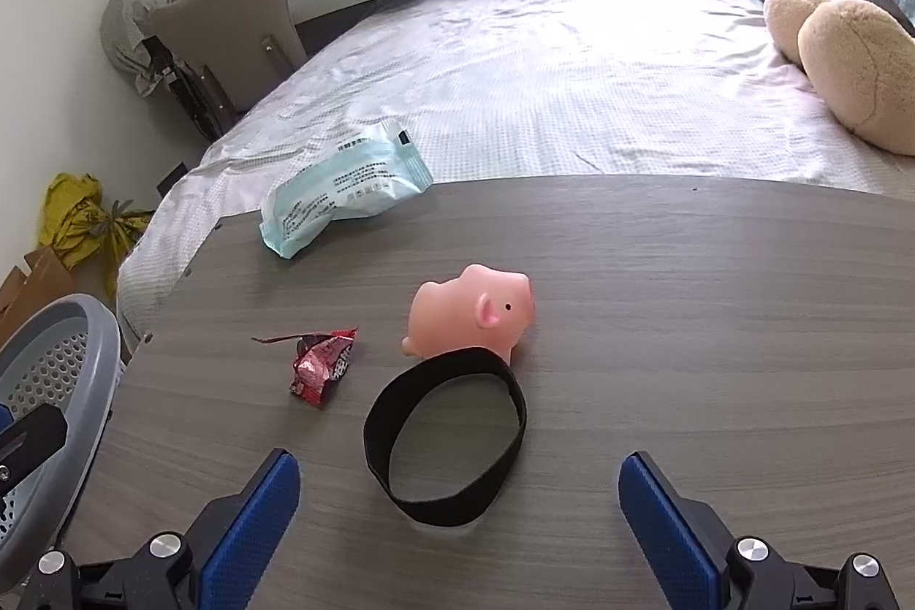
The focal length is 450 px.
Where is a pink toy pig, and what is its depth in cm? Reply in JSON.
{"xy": [475, 310], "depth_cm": 15.0}
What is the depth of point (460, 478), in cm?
14.8
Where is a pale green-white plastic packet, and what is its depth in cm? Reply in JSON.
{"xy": [343, 187], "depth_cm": 23.0}
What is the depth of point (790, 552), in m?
0.102
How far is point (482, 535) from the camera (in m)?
0.134
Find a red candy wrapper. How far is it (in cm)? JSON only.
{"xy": [323, 366], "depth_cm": 17.6}
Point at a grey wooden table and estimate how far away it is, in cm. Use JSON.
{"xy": [753, 357], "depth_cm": 14.6}
